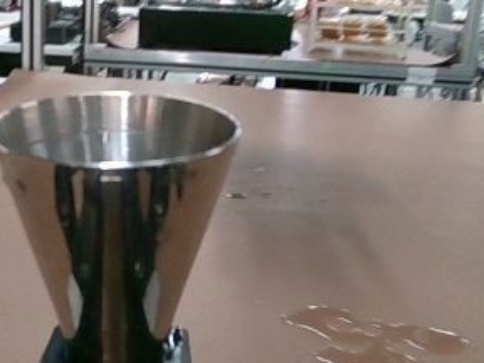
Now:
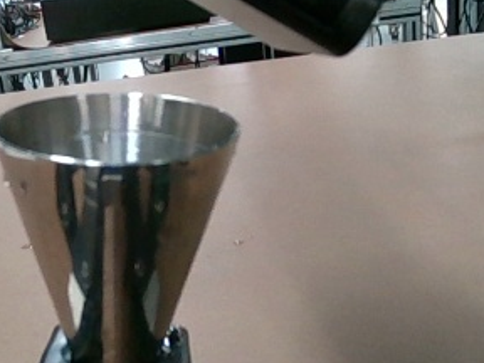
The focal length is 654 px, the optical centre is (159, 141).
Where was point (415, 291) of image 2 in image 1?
[448, 244]
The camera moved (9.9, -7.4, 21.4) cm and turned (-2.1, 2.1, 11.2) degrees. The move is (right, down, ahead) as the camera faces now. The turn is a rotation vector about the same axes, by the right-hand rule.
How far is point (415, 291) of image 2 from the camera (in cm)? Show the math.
In image 1: (448, 244)
Lens distortion: small
Corrected for the turn = (448, 244) rotated by (2.1, -2.1, -11.2) degrees = (431, 164)
Disparity in y = 164 - 291 = -127 px
Pixels from centre = 164 - 141 = 23 px
Depth = (focal length × move down - pixels from centre × move ahead) / disparity = (654 × (-7.4) - 23 × 21.4) / (-127) = (-4839.6 - 492.2) / (-127) = -5331.8 / (-127) = 42.0 cm
